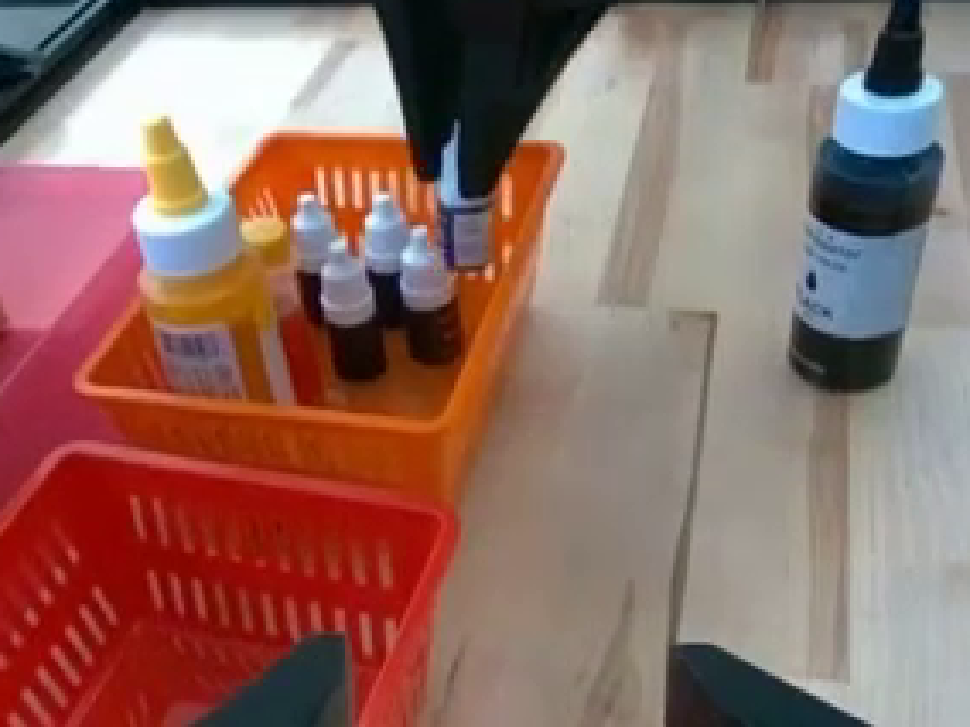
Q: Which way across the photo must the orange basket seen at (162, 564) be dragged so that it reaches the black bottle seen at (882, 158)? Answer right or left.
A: Right
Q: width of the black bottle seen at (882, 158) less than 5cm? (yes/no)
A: Yes
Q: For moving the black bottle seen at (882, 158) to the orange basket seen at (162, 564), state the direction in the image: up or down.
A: Down
